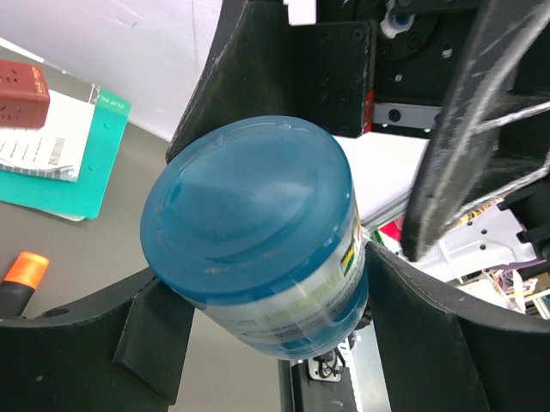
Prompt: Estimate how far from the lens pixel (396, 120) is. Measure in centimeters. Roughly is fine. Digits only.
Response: 15

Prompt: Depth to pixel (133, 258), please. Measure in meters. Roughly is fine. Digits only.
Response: 0.42

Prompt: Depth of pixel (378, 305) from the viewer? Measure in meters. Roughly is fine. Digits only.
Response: 0.12

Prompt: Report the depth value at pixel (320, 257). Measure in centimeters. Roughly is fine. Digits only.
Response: 8

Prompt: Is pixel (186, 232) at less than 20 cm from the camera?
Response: Yes

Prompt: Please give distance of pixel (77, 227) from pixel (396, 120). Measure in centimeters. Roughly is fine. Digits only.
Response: 39

